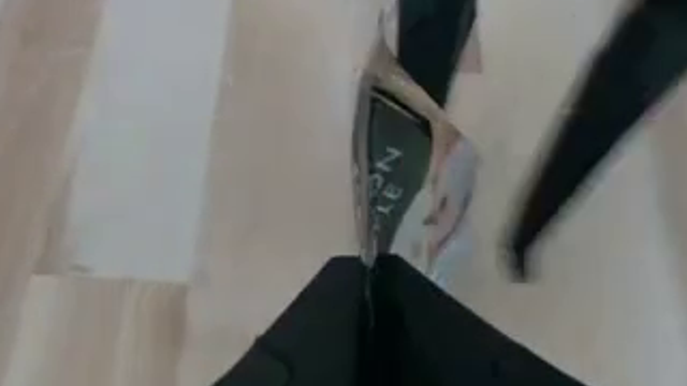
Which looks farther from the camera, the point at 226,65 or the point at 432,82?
the point at 226,65

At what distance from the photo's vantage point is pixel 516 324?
0.628 ft

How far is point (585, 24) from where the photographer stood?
0.826ft

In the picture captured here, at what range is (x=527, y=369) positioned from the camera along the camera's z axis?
70mm

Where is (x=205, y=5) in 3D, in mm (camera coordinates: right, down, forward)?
(-49, -66, 241)

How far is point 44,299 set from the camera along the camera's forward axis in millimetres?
183

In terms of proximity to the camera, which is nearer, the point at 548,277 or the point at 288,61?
the point at 548,277

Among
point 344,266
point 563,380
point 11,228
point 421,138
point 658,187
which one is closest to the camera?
point 563,380

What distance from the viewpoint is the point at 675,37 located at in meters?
0.123

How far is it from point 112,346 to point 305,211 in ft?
0.213

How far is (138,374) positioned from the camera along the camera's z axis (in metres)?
0.175

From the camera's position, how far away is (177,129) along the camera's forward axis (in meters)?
0.214

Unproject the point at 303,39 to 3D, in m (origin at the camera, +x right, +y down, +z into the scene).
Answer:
(-0.014, -0.053, 0.237)

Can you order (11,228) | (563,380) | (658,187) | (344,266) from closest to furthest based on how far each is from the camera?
(563,380) → (344,266) → (11,228) → (658,187)

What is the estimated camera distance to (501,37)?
0.803ft

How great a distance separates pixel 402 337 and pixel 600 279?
0.445ft

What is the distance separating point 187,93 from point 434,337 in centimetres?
16.3

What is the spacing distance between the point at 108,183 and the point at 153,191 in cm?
1.4

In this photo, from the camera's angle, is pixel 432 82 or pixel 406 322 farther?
pixel 432 82

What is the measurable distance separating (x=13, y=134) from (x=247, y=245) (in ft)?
0.270

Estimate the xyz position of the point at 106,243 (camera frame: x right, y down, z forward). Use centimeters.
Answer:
(-6.7, 1.4, 19.3)

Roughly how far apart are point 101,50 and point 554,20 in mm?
159

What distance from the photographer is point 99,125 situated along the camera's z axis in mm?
212
